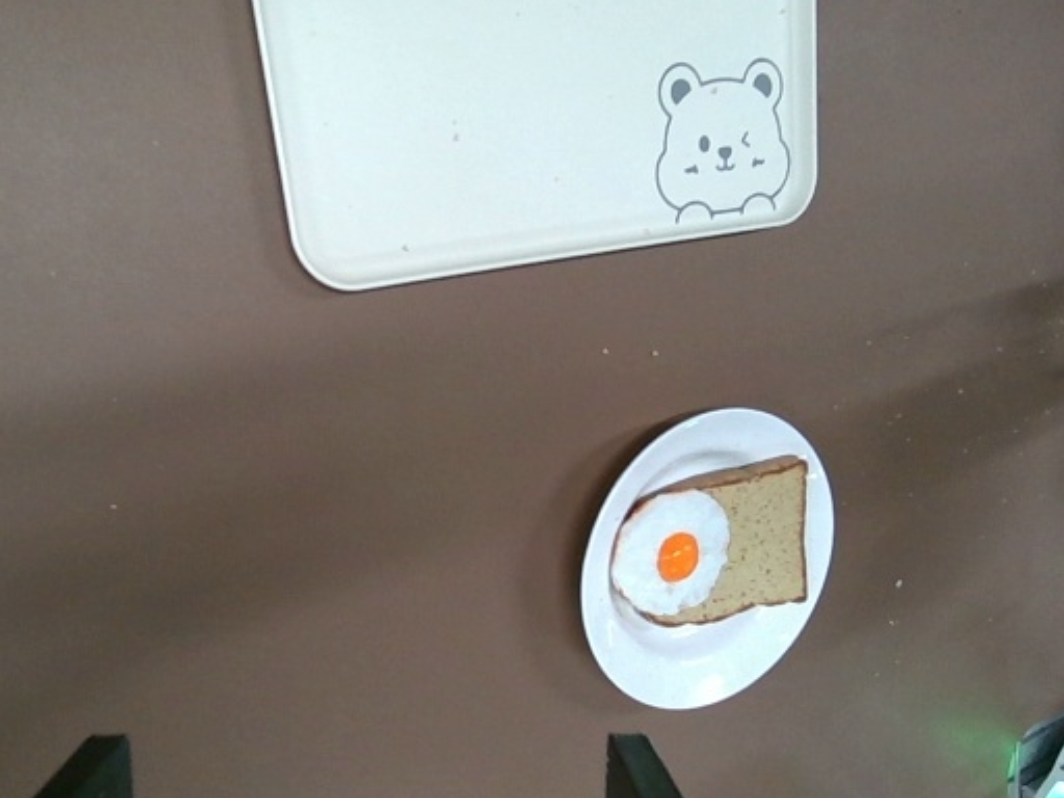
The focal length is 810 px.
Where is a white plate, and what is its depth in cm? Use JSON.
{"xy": [690, 666], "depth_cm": 59.6}
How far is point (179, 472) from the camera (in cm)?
44.6
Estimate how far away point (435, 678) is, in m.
0.536
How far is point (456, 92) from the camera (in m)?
0.463
